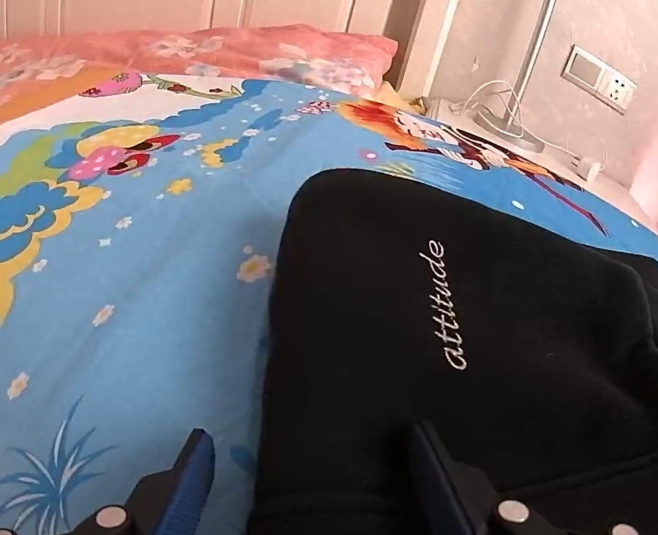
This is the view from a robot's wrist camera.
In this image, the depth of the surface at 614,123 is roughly 73 centimetres.
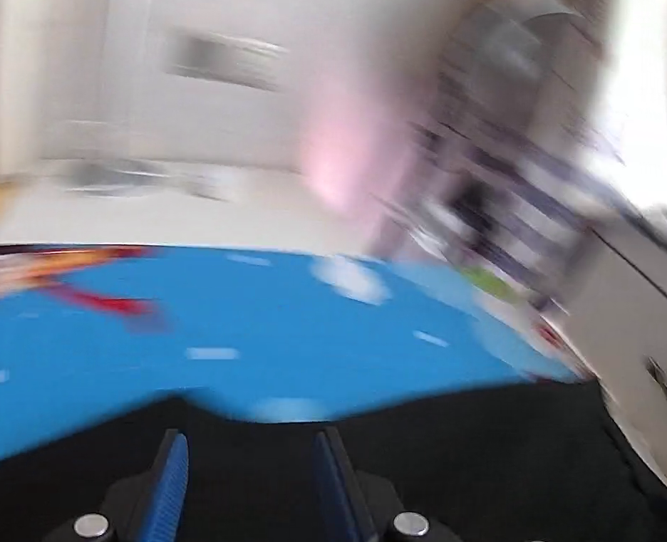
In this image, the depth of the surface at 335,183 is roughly 90 centimetres.
